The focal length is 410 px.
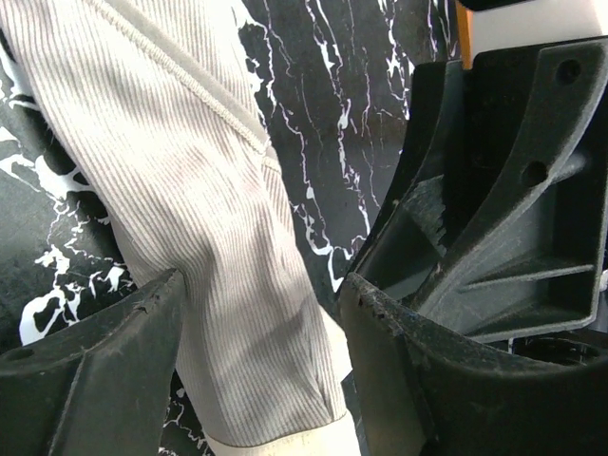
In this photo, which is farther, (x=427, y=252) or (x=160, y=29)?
(x=427, y=252)

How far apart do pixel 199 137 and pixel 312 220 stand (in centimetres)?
10.3

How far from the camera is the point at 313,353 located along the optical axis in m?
0.16

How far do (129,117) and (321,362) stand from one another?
4.39 inches

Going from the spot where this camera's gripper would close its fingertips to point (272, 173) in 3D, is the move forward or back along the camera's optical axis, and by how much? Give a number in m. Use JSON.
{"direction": "forward", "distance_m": 0.020}

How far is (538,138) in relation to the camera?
0.475ft

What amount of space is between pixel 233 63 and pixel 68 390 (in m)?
0.13

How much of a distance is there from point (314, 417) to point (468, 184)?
0.410 ft

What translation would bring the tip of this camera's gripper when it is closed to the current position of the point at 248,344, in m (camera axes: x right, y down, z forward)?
(-0.005, 0.023, 0.000)

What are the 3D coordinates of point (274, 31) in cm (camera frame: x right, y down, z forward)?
(-1.5, -9.6, 20.2)

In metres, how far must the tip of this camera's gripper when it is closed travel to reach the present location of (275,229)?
0.02

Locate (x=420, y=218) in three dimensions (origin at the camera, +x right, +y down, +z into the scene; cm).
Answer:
(5.2, -0.4, 19.0)

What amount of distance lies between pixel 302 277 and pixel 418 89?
0.334 feet

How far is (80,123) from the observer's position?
4.67 inches

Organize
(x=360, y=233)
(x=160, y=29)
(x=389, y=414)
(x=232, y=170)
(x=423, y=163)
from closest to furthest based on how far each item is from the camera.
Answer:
(x=389, y=414) → (x=160, y=29) → (x=232, y=170) → (x=423, y=163) → (x=360, y=233)

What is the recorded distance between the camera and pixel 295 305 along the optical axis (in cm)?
15.6

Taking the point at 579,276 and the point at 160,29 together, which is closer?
the point at 160,29

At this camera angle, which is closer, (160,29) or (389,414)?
(389,414)

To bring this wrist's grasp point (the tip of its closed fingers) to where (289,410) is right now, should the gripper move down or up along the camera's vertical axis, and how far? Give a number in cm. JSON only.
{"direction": "down", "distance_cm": 4.8}

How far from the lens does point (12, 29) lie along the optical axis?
0.11 metres

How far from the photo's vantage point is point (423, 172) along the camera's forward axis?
18.4 cm

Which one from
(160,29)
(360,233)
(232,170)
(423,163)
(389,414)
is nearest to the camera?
(389,414)

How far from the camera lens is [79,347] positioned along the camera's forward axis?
2.97 inches

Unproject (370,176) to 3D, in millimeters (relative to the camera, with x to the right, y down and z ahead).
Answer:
(45, -36, 289)

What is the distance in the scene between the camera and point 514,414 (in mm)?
52

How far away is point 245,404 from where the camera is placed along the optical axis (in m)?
0.15

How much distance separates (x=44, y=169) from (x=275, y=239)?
81 mm
